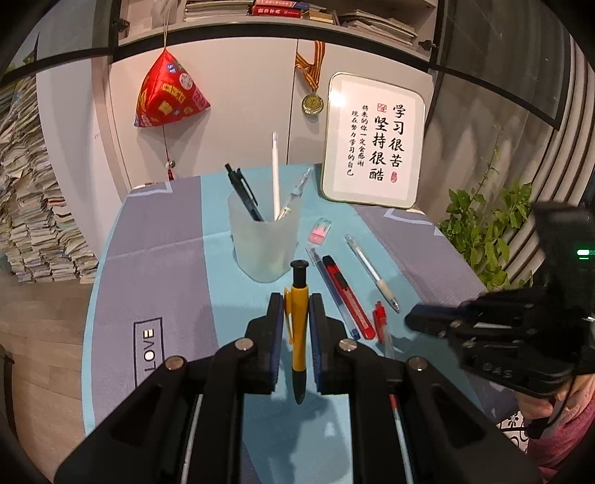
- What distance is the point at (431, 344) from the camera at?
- Approximately 0.216 m.
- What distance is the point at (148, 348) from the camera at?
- Approximately 0.183 m.
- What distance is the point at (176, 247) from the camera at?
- Approximately 0.286 m.
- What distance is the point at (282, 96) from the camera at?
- Approximately 0.534 m.
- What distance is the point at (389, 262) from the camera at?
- Approximately 0.306 m.
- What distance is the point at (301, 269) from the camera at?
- Approximately 0.125 m.
